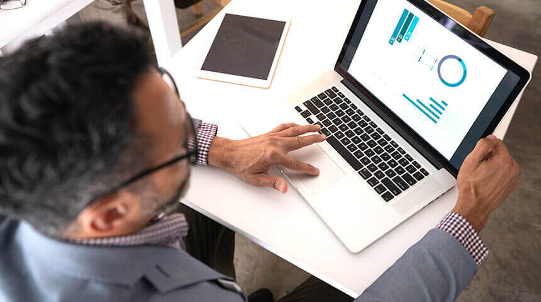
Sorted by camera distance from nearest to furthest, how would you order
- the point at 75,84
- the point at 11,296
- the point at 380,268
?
1. the point at 75,84
2. the point at 11,296
3. the point at 380,268

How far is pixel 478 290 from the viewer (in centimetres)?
157

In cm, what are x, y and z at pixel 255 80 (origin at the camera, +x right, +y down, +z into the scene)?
(-4, -20, 111)

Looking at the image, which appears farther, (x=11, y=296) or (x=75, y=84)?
(x=11, y=296)

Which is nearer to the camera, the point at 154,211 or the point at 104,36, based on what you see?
the point at 104,36

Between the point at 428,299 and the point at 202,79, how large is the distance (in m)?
0.80

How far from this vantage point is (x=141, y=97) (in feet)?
1.52

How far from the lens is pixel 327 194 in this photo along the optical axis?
34.6 inches

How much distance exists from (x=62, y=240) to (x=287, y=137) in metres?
0.54

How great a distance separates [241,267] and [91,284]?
3.71 feet

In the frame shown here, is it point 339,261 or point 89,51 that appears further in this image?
point 339,261

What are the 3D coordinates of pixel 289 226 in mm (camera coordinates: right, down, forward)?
(41, 166, 853)

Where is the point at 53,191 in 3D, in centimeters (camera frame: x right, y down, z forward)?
(-25, 5, 45)

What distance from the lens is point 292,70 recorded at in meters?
1.14

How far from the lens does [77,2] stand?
58.9 inches

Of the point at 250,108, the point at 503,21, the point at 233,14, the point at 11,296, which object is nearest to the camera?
the point at 11,296

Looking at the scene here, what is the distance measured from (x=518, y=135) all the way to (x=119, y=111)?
2142 millimetres

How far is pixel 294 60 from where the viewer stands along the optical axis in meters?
1.17

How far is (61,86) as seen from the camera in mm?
409

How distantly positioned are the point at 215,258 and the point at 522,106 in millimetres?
1880

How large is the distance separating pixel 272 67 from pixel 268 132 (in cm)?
27

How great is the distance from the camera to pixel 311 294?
110 cm

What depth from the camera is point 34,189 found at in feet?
1.46
